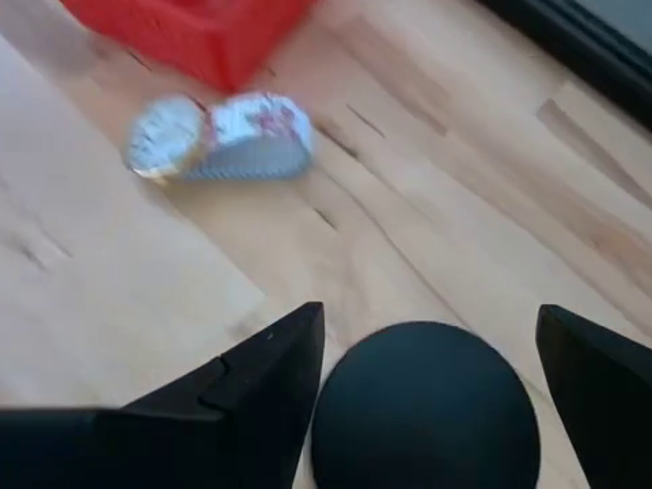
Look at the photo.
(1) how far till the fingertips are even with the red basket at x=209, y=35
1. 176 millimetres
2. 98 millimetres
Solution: 2
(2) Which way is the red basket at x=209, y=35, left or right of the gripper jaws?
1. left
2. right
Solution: 1
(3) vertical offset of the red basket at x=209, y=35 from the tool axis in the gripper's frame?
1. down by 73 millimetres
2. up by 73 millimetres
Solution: 2
